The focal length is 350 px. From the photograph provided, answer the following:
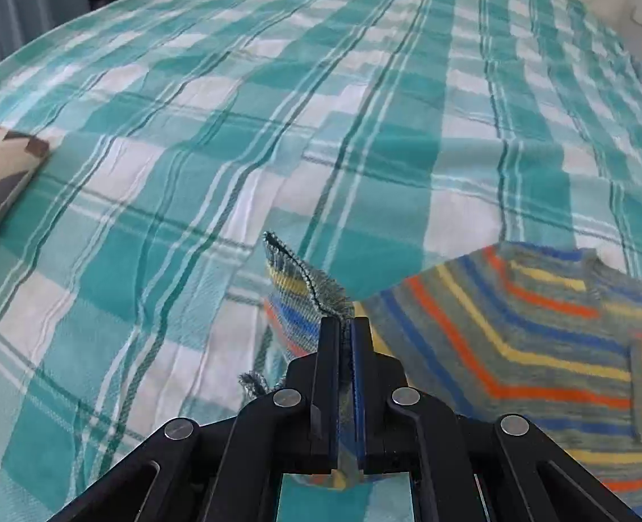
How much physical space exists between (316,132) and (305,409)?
334 mm

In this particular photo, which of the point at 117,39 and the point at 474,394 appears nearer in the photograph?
the point at 474,394

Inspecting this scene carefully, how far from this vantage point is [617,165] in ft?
1.268

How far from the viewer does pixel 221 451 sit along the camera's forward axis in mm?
69

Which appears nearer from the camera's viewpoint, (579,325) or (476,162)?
(579,325)

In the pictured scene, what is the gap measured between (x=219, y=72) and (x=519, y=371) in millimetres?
516

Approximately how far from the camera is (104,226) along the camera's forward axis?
0.278 m

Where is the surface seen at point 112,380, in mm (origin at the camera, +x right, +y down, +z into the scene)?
(-152, 89, 213)

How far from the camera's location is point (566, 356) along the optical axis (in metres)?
0.237

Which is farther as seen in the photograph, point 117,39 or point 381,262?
point 117,39

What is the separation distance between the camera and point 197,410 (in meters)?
0.209

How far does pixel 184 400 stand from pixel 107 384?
6.4cm

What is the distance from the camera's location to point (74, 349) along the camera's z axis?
8.70 inches

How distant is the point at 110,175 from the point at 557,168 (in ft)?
1.698

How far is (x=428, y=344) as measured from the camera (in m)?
0.242

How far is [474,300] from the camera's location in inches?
10.40

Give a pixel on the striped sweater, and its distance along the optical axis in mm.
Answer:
[545, 343], 244 mm

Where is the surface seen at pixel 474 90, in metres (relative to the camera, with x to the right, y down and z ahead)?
(0.247, -0.274, 0.478)
